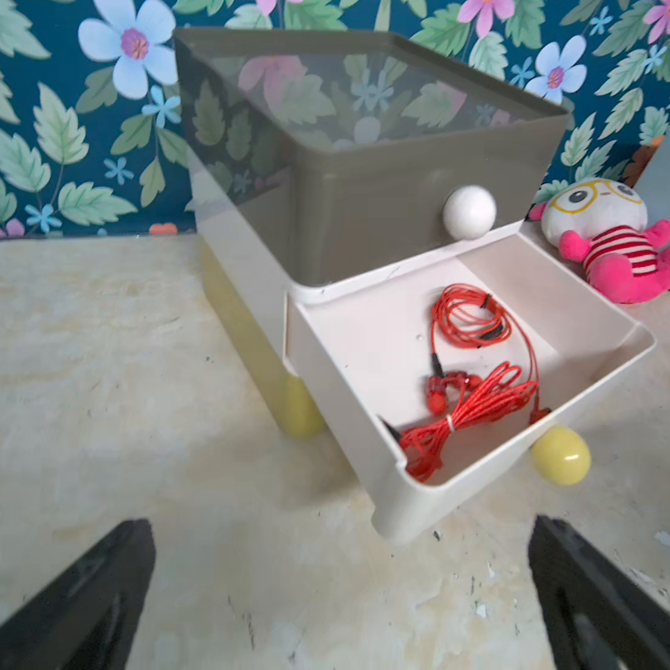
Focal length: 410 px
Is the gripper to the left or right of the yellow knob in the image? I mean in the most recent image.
Left.
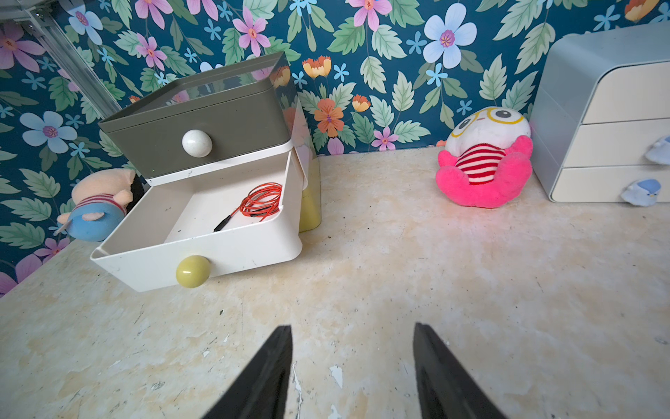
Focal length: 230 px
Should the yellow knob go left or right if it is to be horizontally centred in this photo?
Right.
